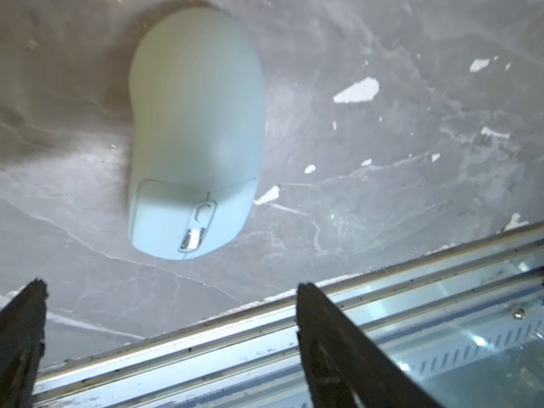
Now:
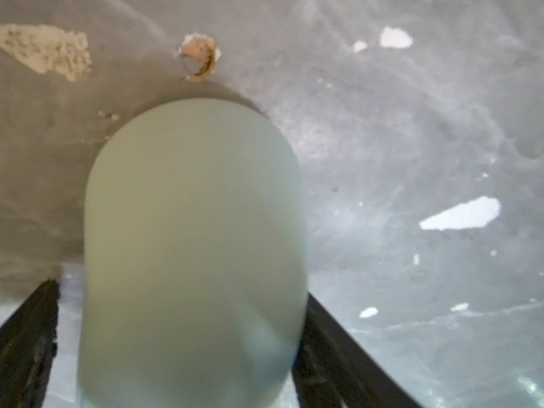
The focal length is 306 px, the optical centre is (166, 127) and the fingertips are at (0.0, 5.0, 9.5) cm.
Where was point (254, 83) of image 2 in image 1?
[227, 2]
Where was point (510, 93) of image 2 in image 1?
[371, 8]
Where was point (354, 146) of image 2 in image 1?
[288, 44]
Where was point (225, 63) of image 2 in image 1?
out of view
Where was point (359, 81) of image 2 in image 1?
[286, 0]
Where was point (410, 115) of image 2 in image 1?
[317, 23]
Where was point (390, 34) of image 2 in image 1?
out of view
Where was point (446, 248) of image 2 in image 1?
[352, 116]
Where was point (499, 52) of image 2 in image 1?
out of view
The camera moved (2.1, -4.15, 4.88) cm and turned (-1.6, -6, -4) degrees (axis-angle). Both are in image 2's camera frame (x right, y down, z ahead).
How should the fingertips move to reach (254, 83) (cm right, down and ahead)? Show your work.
In image 1: (227, 2)
Lens distortion: small, but non-square pixels can throw off triangulation
Depth ≈ 7.9 cm
Right of the camera = (x - centre x) · depth / focal length = (254 - 166) · 7.9 / 306 = 2.3 cm
Down from the camera = (y - centre y) · depth / focal length = (83 - 127) · 7.9 / 306 = -1.1 cm
Offset = (right, down, depth) - fingertips = (2.3, -1.1, 7.9) - (0.0, 5.0, 9.5) = (2.3, -6.1, -1.6) cm
Between the fingers? no
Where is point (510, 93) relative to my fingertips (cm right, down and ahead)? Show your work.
In image 1: (371, 8)
Lens distortion: small, but non-square pixels can throw off triangulation
Depth ≈ 8.5 cm
Right of the camera = (x - centre x) · depth / focal length = (510 - 166) · 8.5 / 306 = 9.6 cm
Down from the camera = (y - centre y) · depth / focal length = (93 - 127) · 8.5 / 306 = -0.9 cm
Offset = (right, down, depth) - fingertips = (9.6, -0.9, 8.5) - (0.0, 5.0, 9.5) = (9.6, -5.9, -1.0) cm
Between the fingers? no
